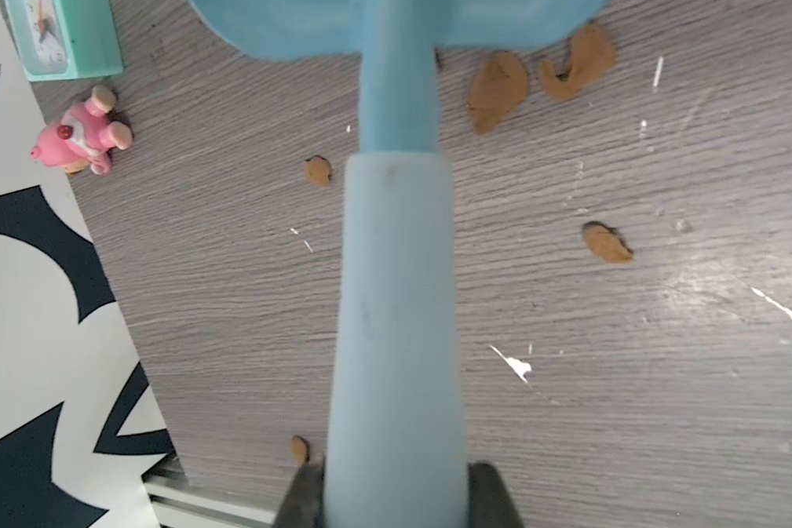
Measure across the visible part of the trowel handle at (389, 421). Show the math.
True size ≈ 1.9 cm
Edges: (330, 421), (462, 421)
Apparent size = 462 − 330 = 132 px
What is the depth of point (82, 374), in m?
0.43
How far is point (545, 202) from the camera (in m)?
0.20
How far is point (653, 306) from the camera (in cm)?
19.2
